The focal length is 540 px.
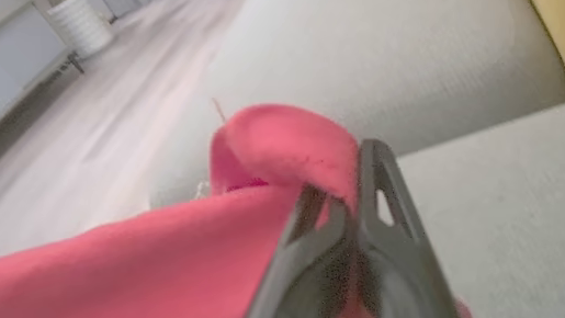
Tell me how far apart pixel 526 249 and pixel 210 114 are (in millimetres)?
542

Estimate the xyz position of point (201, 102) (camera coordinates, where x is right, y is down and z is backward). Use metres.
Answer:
(-0.121, -0.087, -0.837)

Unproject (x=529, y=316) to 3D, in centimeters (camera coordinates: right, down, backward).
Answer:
(12.6, 8.1, -27.0)

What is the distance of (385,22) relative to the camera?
0.701m

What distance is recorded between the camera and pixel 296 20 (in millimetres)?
870

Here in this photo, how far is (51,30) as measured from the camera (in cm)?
317.2

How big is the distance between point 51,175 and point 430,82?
1.881 meters

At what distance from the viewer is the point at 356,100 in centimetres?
62.0

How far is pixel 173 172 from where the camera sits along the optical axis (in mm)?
742

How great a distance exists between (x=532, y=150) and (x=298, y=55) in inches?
17.05

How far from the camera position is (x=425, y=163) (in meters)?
0.431

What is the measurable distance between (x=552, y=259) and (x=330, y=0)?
658 mm

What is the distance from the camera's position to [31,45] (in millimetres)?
3017

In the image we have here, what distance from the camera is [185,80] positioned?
2198 mm

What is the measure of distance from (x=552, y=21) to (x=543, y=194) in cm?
29.6

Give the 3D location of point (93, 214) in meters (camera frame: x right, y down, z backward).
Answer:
(-0.542, 0.157, -1.663)

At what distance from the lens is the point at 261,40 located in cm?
87.9
